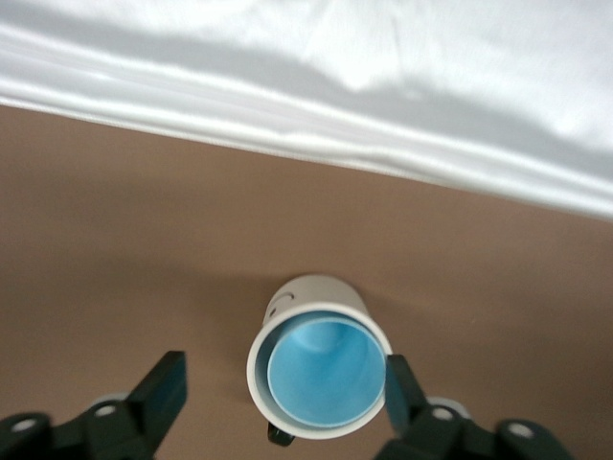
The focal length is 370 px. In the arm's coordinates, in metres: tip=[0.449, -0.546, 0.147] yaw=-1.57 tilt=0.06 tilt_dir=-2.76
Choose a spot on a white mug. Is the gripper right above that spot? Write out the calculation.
White mug: pixel (311, 302)
Spot straight below the gripper: (290, 312)
Error right in the picture ≈ 0.014 m
Error up in the picture ≈ 0.007 m
Picture right, in the arm's axes = (cos(yaw), sin(yaw)) = (cos(-1.57), sin(-1.57)) = (0.001, -1.000)
Picture up, in the arm's axes = (-sin(yaw), cos(yaw)) = (1.000, 0.001)
Move = error right × picture right + error up × picture up = 0.014 × (0.001, -1.000) + 0.007 × (1.000, 0.001) = (0.007, -0.014) m
Goal = tip + move = (0.449, -0.546) + (0.007, -0.014) = (0.456, -0.560) m
Distance to move = √(0.007² + (-0.014)²) = 0.016 m
Lined up (within 0.02 m)? 0.016 < 0.02, so yes
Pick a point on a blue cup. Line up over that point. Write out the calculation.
Blue cup: pixel (326, 375)
Spot straight below the gripper: (290, 312)
Error right in the picture ≈ 0.025 m
Error up in the picture ≈ -0.069 m
Picture right, in the arm's axes = (cos(yaw), sin(yaw)) = (cos(-1.57), sin(-1.57)) = (0.001, -1.000)
Picture up, in the arm's axes = (-sin(yaw), cos(yaw)) = (1.000, 0.001)
Move = error right × picture right + error up × picture up = 0.025 × (0.001, -1.000) + (-0.069) × (1.000, 0.001) = (-0.069, -0.025) m
Goal = tip + move = (0.449, -0.546) + (-0.069, -0.025) = (0.380, -0.571) m
Distance to move = √((-0.069)² + (-0.025)²) = 0.073 m
Lined up to begin with (within 0.02 m)? 0.073 ≥ 0.02, so no
